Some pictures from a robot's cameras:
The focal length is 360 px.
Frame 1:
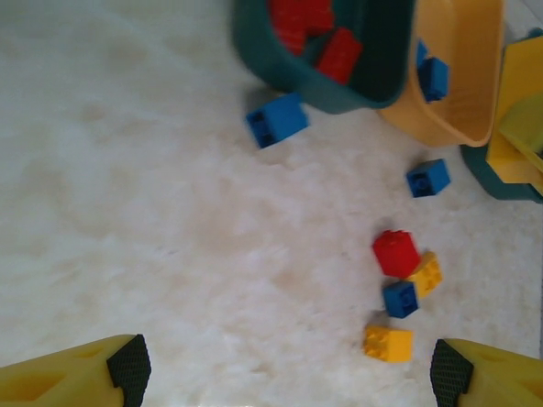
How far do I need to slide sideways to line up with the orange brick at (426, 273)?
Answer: The left/right displacement of the orange brick at (426, 273) relative to the tool tip is 15.8 cm to the right.
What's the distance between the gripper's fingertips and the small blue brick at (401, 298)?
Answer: The small blue brick at (401, 298) is located 32.0 cm from the end effector's fingertips.
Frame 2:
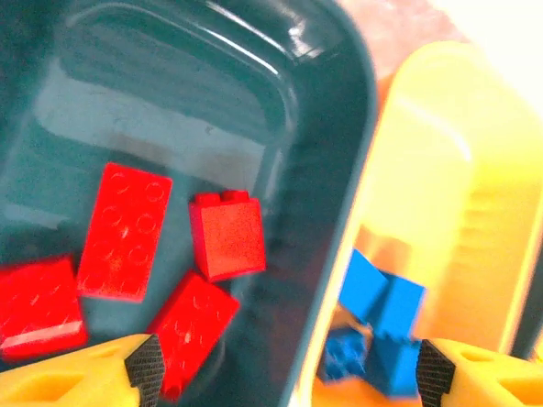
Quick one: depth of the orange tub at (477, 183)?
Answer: The range from the camera to the orange tub at (477, 183) is 29.9 cm.
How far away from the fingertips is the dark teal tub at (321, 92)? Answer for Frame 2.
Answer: Distance from the fingertips to the dark teal tub at (321, 92): 15.4 cm.
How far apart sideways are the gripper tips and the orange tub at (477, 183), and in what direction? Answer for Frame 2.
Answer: The lateral offset of the orange tub at (477, 183) from the gripper fingertips is 15.6 cm to the right.
